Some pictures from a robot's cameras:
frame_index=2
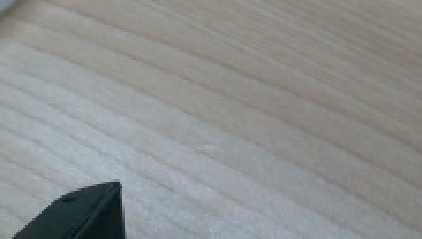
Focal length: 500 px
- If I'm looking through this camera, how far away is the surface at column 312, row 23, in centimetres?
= 13.8
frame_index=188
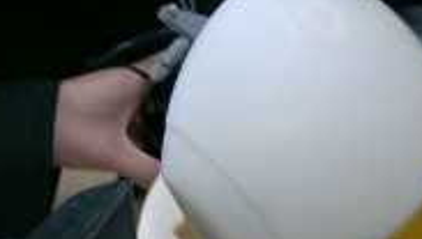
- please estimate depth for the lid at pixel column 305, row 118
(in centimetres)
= 10.8
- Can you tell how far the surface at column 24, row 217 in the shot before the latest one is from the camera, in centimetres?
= 11.8
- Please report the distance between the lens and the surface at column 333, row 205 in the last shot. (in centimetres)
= 10.7
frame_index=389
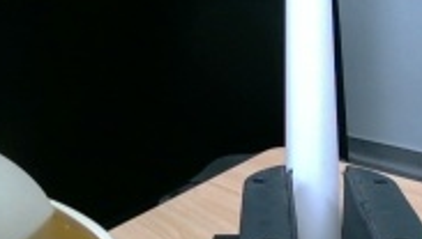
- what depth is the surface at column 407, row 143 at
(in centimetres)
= 177.2
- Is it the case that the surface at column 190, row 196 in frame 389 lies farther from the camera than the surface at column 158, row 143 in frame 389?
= No.
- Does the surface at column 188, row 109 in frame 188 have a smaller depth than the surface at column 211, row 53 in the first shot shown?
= Yes.
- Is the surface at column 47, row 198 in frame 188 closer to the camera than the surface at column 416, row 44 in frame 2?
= No.
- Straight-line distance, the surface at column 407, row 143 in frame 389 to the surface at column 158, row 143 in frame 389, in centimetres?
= 89.5
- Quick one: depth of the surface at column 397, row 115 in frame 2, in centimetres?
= 12.1
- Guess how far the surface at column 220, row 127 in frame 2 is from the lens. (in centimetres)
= 12.4
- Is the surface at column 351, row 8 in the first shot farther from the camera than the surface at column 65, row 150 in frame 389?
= No.
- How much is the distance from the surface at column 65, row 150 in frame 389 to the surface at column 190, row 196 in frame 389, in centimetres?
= 95.6
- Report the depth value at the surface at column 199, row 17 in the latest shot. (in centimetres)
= 172.6
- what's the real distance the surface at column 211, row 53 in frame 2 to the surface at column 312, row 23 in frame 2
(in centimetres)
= 2.9
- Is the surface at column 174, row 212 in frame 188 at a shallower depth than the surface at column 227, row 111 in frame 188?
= No.
